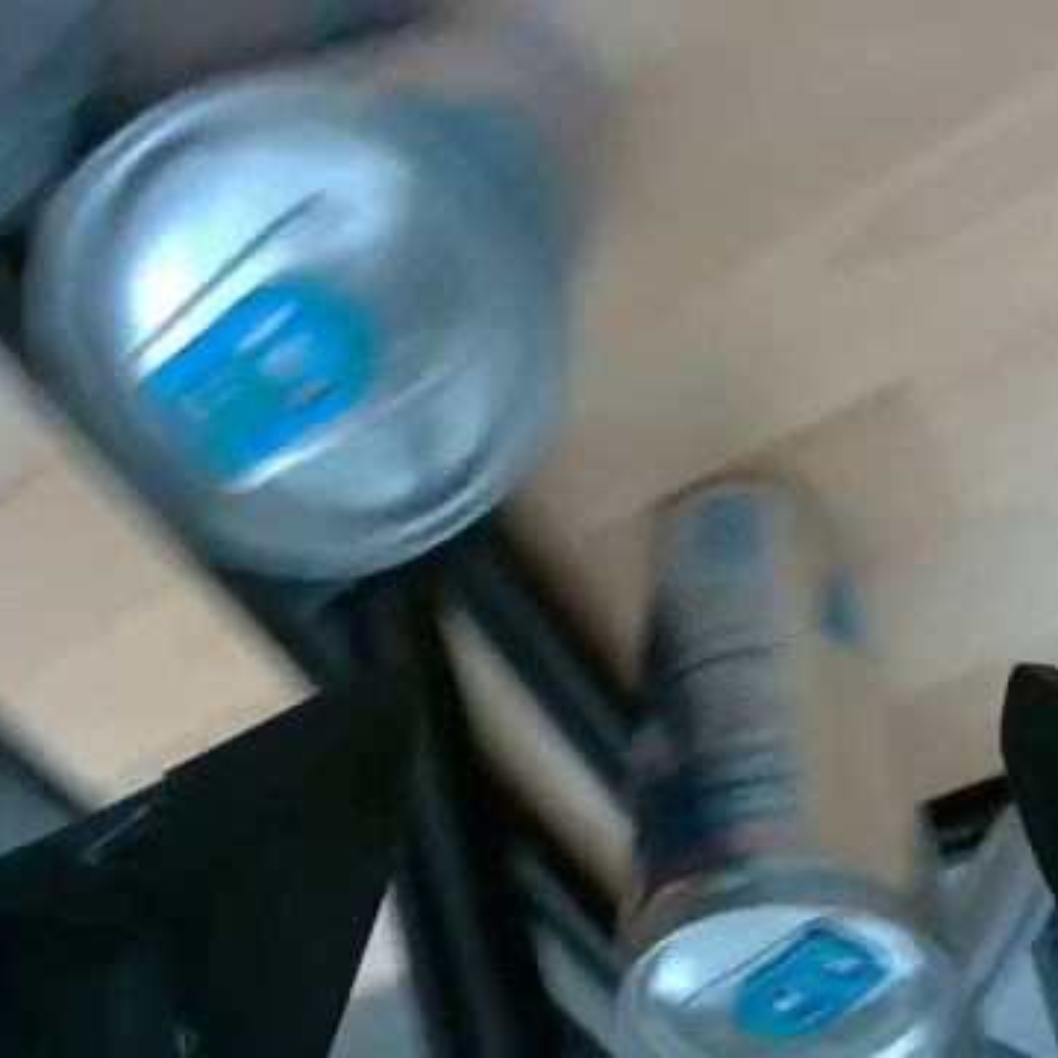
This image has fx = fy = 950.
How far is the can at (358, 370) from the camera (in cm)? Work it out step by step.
True span ~ 4.9 cm
Edges: (142, 116), (479, 512)
Span in pixels = sqrt((479 - 142)**2 + (512 - 116)**2) = 520 px
Depth = focal length * true span / span in pixels = 950 * 4.9 / 520 = 9.0 cm
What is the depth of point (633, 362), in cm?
22.4
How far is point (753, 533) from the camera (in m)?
0.22
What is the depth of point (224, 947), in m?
0.07
